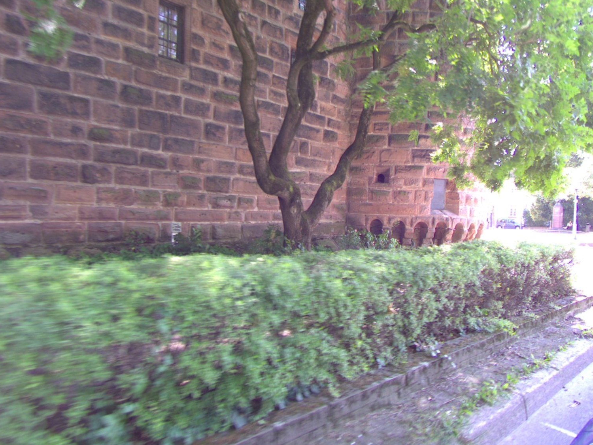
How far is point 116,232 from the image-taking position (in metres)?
8.08

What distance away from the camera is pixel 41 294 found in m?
5.44

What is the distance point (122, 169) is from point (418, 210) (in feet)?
28.5

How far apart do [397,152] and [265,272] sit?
264 inches

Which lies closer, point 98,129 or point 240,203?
point 98,129

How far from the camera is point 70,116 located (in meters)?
7.45

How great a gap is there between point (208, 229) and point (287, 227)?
6.72ft

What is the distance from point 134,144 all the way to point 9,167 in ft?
7.40

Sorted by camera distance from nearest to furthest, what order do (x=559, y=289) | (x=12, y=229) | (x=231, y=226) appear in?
(x=559, y=289), (x=12, y=229), (x=231, y=226)

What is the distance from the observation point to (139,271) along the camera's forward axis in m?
6.90

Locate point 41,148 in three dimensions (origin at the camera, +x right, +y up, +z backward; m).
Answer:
(-4.68, 1.31, -7.13)

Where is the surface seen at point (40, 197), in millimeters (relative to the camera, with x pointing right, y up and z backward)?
(-4719, 436, -7168)

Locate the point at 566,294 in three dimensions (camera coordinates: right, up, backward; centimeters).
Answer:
(417, -107, -613)

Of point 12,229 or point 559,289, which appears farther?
point 12,229

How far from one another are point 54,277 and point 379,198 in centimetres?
926

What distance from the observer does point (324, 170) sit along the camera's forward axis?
476 inches

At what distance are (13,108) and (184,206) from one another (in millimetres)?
3620

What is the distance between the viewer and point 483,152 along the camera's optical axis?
3.80 m

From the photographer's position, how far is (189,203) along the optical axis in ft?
29.9

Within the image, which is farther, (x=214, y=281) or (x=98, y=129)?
(x=98, y=129)

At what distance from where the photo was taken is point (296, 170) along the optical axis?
11280 millimetres

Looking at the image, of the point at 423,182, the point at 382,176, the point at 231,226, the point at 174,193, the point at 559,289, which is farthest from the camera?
the point at 382,176

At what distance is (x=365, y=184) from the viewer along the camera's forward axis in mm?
12664
